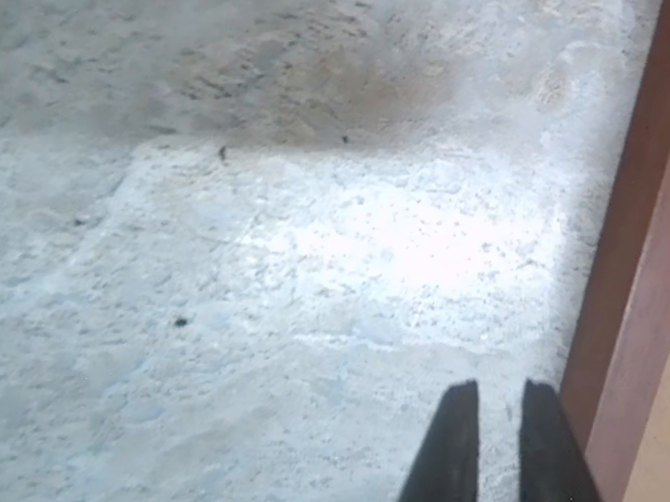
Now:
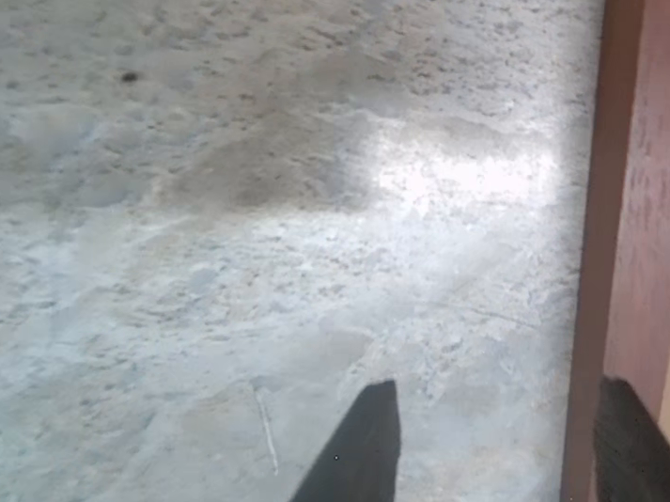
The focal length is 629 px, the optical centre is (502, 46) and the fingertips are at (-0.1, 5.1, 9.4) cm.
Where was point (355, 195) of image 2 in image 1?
[350, 405]
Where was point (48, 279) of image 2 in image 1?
[81, 483]
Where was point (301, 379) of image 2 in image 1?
out of view
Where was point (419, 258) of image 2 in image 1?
[397, 454]
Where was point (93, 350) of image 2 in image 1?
out of view
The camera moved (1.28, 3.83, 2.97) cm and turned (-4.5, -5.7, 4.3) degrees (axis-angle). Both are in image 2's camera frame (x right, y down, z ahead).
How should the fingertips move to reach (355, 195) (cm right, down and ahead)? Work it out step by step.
Same point in image 1: (350, 405)
Lens distortion: small, but non-square pixels can throw off triangulation
Depth by eye ≈ 11.4 cm
Right of the camera ≈ -2.6 cm
Down from the camera ≈ 2.5 cm
From the fingertips = (right, down, depth) - fingertips = (-2.6, 2.5, 11.4) - (-0.1, 5.1, 9.4) = (-2.5, -2.6, 2.0) cm
Would the fingertips close on that exact spot? no
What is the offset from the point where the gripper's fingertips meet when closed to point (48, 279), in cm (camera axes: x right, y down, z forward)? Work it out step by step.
Same point in image 1: (81, 483)
Lens distortion: small
Corrected for the turn = (81, 483) rotated by (4.5, 5.7, -4.3) degrees = (212, 417)
Shift in x = 212 - 48 = 164 px
Pixels from centre = 212 - 502 = -290 px
Depth = (focal length · move right - pixels from centre · move ahead) / shift = (629 · 1.28 - (-290) · 2.97) / 164 = (805.12 - (-861.3)) / 164 = 1666.42 / 164 = 10.2 cm
Right of the camera ≈ -7.3 cm
Down from the camera ≈ 3.5 cm
From the fingertips = (right, down, depth) - fingertips = (-7.3, 3.5, 10.2) - (-0.1, 5.1, 9.4) = (-7.2, -1.6, 0.8) cm
Would the fingertips close on that exact spot? no
